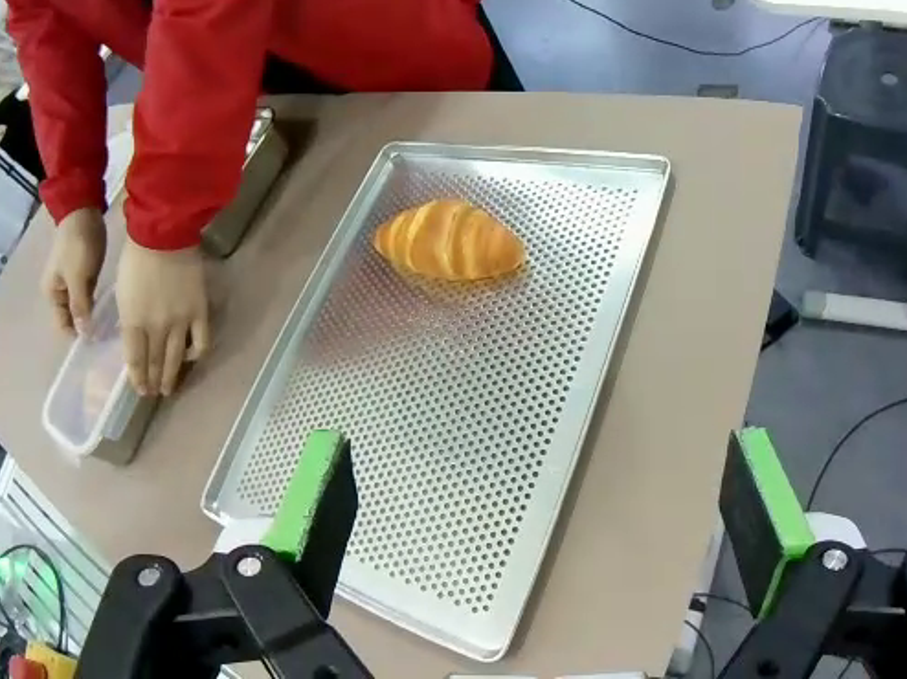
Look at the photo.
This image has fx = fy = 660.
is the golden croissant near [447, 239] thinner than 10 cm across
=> yes
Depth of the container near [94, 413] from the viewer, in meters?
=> about 0.580 m
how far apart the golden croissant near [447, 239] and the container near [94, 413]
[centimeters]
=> about 44.2 cm
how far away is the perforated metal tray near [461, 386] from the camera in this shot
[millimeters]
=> about 498 mm
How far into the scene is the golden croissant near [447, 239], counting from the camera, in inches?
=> about 20.7 in
